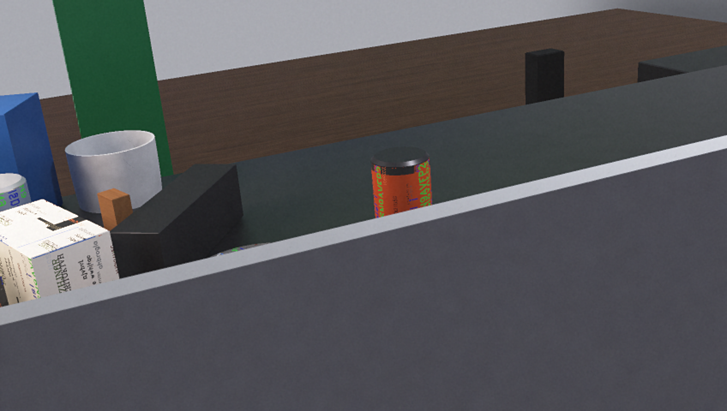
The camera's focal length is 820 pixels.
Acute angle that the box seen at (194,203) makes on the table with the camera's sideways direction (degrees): 78 degrees
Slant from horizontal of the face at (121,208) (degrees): 90 degrees
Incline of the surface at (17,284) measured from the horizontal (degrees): 90 degrees
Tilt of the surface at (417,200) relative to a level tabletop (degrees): 90 degrees
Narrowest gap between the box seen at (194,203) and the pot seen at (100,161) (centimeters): 11cm
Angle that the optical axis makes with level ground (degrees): 21 degrees
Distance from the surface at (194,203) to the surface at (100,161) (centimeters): 25cm
